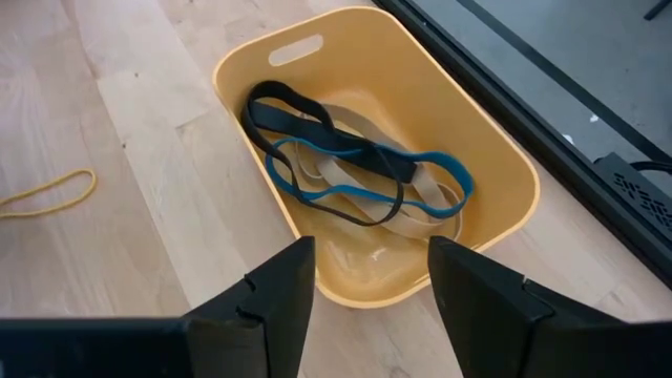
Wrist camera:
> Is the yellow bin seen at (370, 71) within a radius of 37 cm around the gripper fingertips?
Yes.
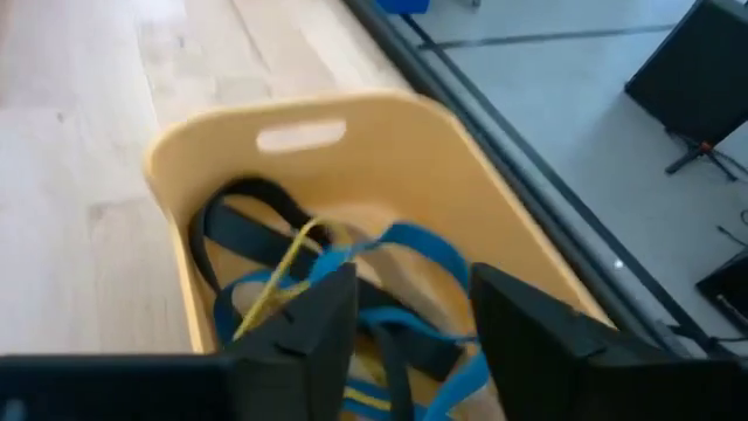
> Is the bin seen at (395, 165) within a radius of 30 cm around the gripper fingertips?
Yes.
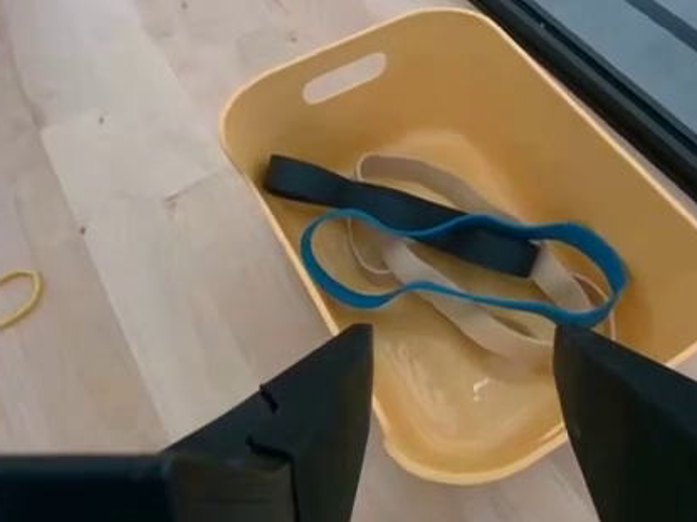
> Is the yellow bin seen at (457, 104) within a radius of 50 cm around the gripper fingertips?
Yes.
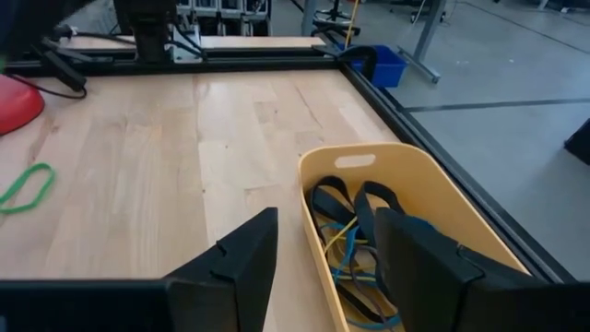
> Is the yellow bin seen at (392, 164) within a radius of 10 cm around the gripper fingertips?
No.
